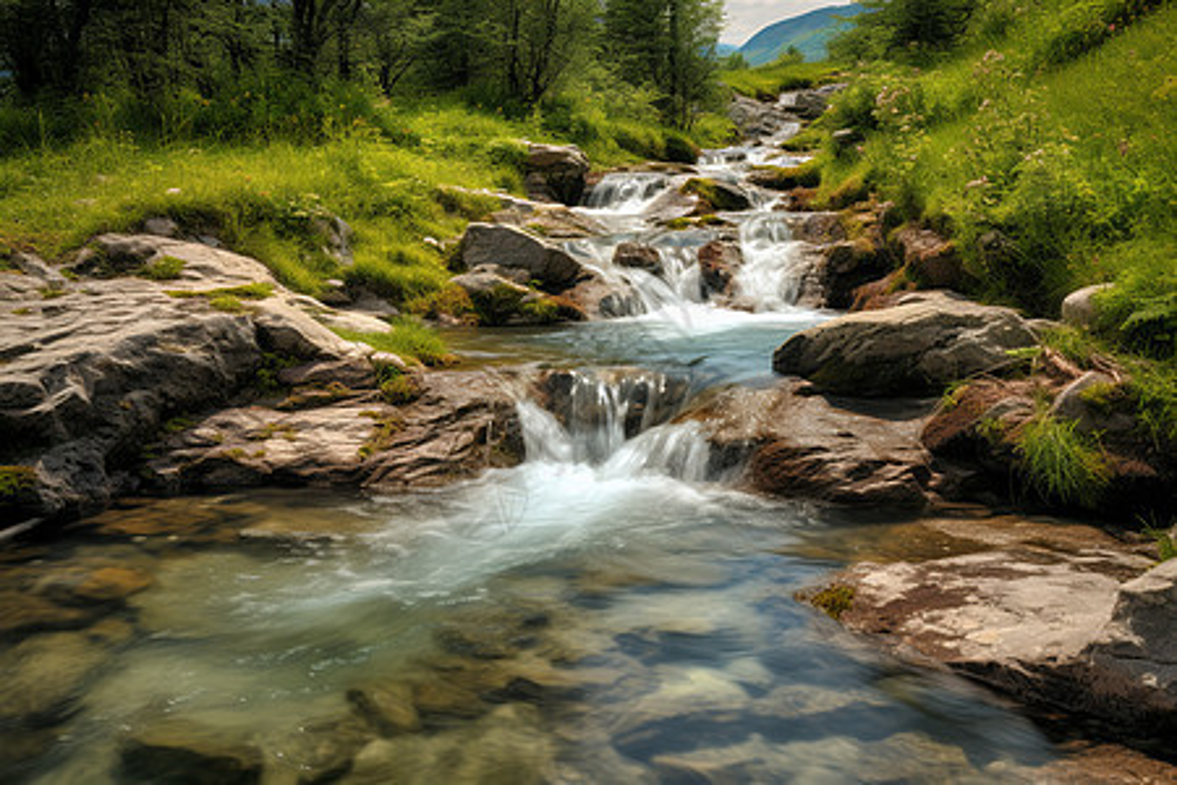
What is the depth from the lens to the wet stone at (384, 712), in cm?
307.2
